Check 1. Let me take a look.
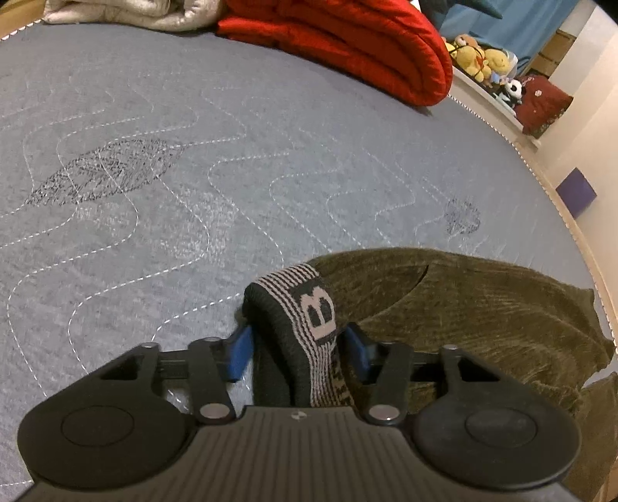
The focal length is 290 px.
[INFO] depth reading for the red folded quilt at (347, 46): 53.2cm
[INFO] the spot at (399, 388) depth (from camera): 7.2cm
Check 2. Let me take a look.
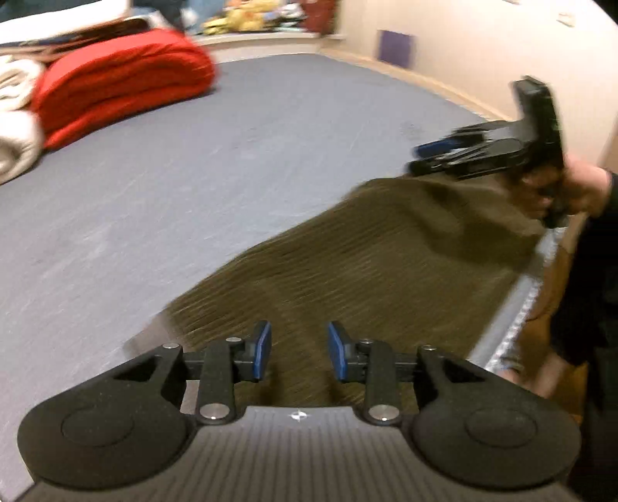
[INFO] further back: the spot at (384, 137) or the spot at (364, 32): the spot at (364, 32)
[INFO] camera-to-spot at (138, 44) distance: 54.8cm
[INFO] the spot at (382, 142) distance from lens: 64.0cm
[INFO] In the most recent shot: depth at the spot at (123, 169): 51.5cm
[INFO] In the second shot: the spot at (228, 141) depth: 59.7cm
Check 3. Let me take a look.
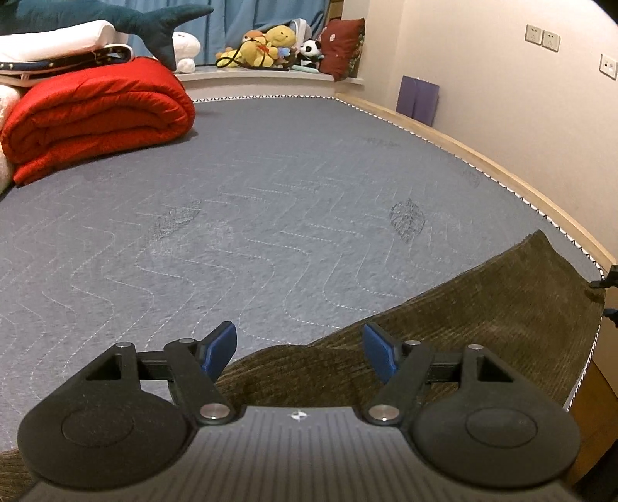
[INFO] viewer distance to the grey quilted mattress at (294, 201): 54.4cm
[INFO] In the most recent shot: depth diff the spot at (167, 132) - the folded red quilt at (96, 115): 15.1cm
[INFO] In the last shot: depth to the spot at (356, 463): 4.6cm
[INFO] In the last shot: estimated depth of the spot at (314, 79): 133.4cm
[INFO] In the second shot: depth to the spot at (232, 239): 38.9cm
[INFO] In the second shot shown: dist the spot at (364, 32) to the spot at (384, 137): 141.1cm
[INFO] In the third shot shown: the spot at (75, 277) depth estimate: 33.2cm
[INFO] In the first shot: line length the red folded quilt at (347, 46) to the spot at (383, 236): 52.2cm
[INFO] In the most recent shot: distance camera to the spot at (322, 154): 75.3cm
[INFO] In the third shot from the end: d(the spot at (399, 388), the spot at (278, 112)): 38.7cm
